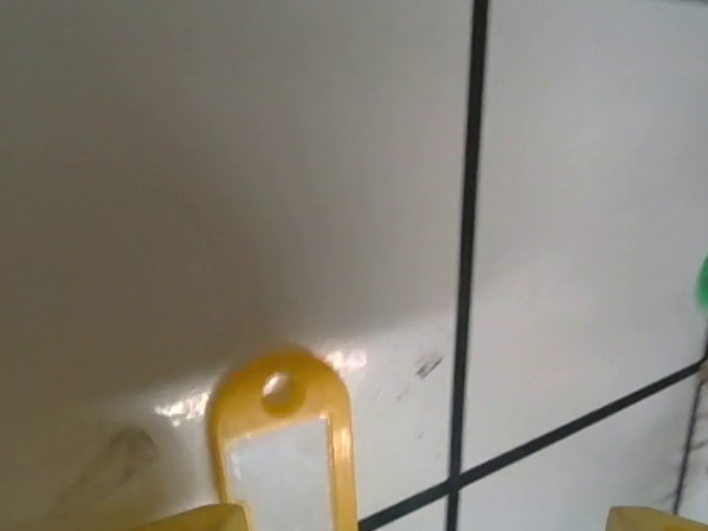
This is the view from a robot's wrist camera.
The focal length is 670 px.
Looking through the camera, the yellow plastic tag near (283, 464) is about 10.9 cm away.
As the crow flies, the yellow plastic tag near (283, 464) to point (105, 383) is 3.3 cm.
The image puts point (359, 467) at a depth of 12.0 cm.
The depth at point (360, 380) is 11.5 cm.
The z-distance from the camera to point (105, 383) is 9.0 cm.
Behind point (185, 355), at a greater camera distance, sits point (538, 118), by 2.7 cm.
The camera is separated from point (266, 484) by 10.9 cm.
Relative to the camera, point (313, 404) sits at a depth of 10.9 cm.
